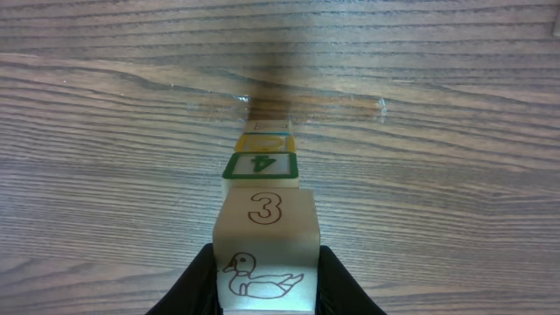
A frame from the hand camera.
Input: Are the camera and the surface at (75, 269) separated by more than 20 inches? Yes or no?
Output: no
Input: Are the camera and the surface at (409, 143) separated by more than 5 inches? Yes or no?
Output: yes
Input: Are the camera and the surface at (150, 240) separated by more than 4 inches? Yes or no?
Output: yes
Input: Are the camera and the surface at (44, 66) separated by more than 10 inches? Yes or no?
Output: no
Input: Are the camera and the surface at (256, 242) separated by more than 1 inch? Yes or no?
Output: yes
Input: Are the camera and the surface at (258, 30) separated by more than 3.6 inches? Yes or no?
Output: yes
